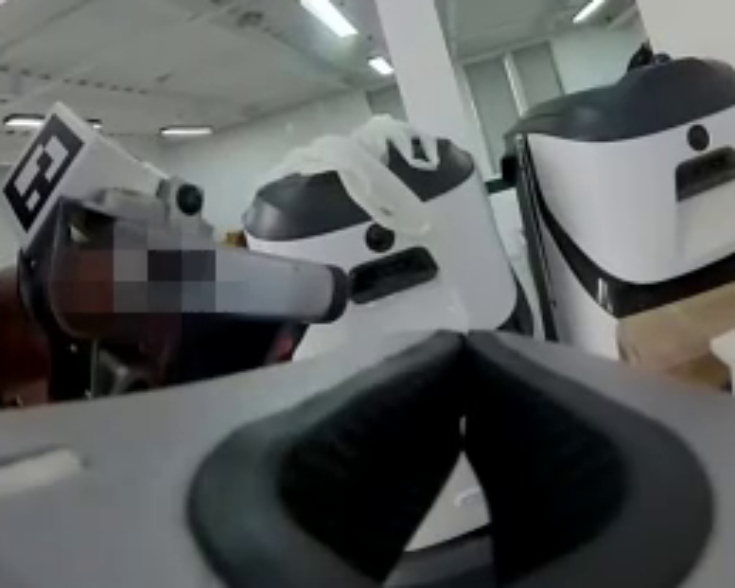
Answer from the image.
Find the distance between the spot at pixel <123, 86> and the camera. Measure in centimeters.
405.8 centimeters.

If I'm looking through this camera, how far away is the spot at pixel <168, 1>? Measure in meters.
2.371 meters.

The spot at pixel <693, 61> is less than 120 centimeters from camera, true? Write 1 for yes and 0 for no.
1

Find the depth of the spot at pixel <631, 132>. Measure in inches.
26.3 inches.

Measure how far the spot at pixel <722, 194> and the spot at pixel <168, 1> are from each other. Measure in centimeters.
319.5 centimeters.

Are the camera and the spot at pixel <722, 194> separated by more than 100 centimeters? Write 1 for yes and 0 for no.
0

